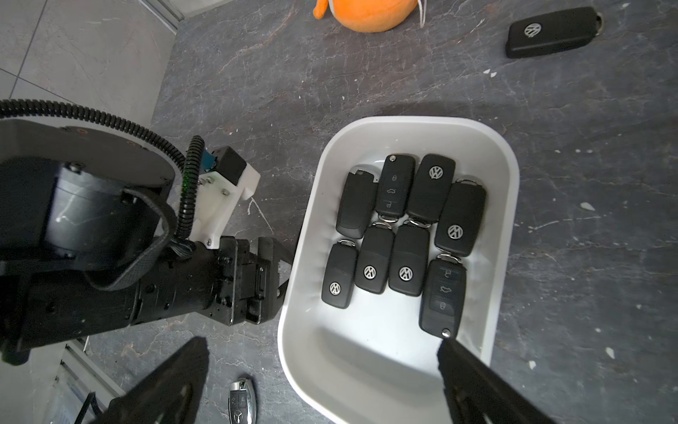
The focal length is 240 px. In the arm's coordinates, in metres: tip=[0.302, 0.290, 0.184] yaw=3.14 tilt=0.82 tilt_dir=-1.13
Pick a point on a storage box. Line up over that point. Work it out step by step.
Storage box: at (404, 123)
Spot straight below the gripper: (396, 307)
Offset right in the picture ≈ 0.028 m
Offset up in the picture ≈ 0.151 m
Picture right, in the arm's axes = (cos(yaw), sin(yaw)) = (cos(3.14), sin(3.14)) = (-1.000, 0.002)
Picture up, in the arm's axes = (-sin(yaw), cos(yaw)) = (-0.002, -1.000)
Move = offset right × picture right + offset up × picture up = 0.028 × (-1.000, 0.002) + 0.151 × (-0.002, -1.000) = (-0.028, -0.151) m
Target = tip + move = (0.302, 0.290) + (-0.028, -0.151) = (0.274, 0.139) m
Distance to move = √((-0.028)² + (-0.151)²) = 0.154 m
Lined up already (within 0.02 m)? 0.154 ≥ 0.02, so no
